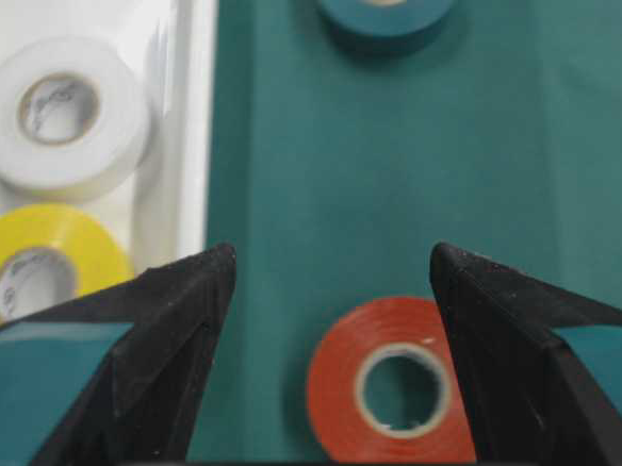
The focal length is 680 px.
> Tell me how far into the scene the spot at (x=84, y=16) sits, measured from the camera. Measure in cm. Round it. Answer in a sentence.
The distance between the lens and the spot at (x=84, y=16) is 35 cm.
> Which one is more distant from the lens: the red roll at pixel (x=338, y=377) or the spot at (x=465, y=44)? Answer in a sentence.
Of the red roll at pixel (x=338, y=377) and the spot at (x=465, y=44), the one farther from the camera is the spot at (x=465, y=44).
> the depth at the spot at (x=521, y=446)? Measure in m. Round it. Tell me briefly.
The spot at (x=521, y=446) sits 0.12 m from the camera.
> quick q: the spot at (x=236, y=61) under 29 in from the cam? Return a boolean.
true
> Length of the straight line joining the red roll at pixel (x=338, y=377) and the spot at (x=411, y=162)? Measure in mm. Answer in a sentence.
A straight line from the red roll at pixel (x=338, y=377) to the spot at (x=411, y=162) would be 108 mm long.
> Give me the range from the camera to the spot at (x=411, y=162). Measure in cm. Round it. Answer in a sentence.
Looking through the camera, the spot at (x=411, y=162) is about 32 cm away.
